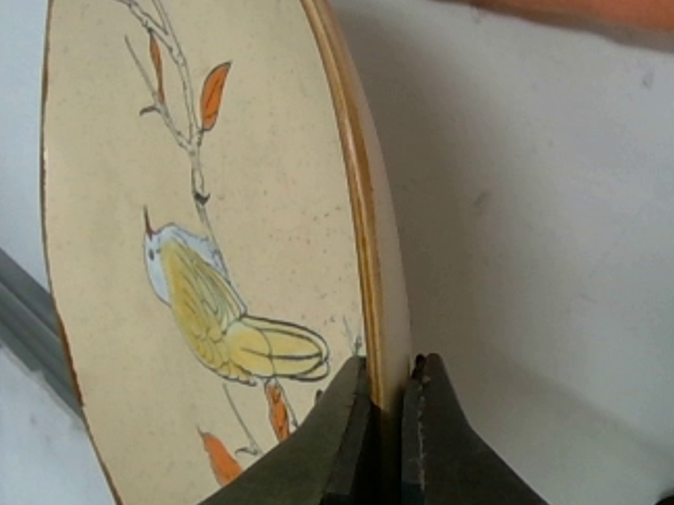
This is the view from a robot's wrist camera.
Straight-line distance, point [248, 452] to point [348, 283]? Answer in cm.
Just about 6.7 centimeters.
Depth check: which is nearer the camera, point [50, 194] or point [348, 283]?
Point [348, 283] is the nearer one.
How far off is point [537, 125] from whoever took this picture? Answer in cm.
17.8 centimeters from the camera.
